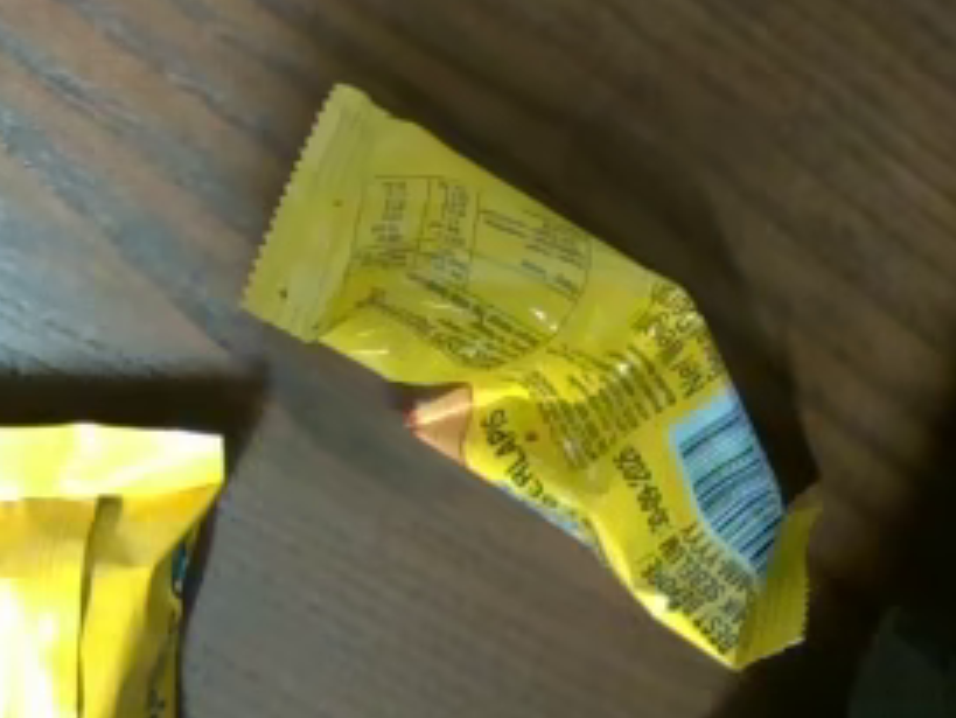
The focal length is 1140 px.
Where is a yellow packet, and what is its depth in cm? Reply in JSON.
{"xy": [425, 271], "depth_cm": 16.5}
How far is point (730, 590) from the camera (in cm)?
16.9
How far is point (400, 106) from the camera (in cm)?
19.8
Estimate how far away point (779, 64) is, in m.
0.204
